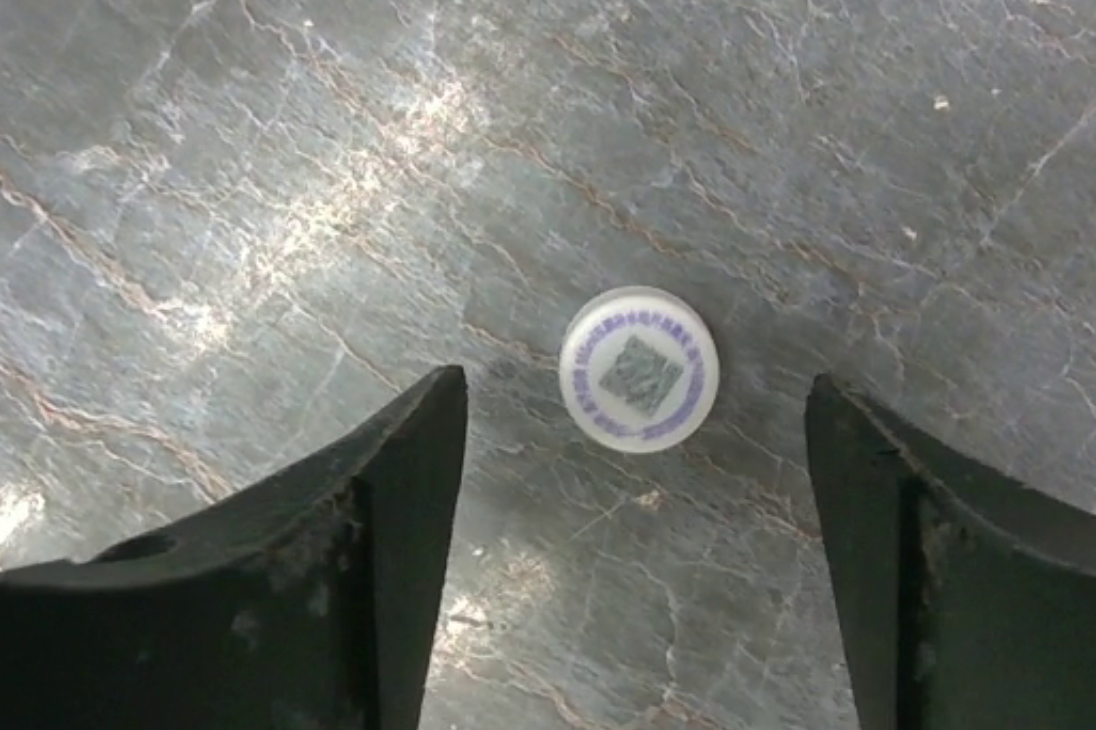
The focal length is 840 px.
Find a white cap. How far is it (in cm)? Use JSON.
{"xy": [639, 357], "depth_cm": 15.7}
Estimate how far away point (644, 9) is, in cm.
16.0
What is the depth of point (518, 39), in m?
0.160
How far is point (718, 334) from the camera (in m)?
0.164
